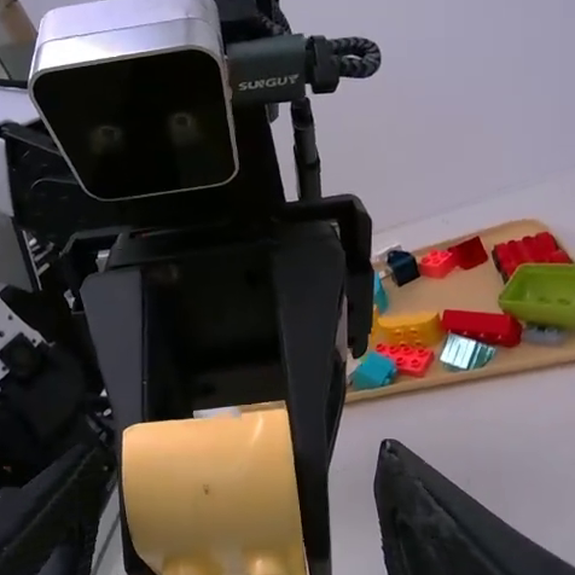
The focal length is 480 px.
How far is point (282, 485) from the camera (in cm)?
8.4
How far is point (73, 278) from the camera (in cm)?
15.5
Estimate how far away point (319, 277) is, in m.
0.127
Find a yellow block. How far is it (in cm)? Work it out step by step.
Location: (209, 485)
Opposite edges: (125, 511), (296, 493)
Span in the image = √((296 - 125)² + (511 - 493)²) = 172 px
Actual span ≈ 3.1 cm
Distance = focal length · actual span / span in the image = 480 · 3.1 / 172 = 8.7 cm
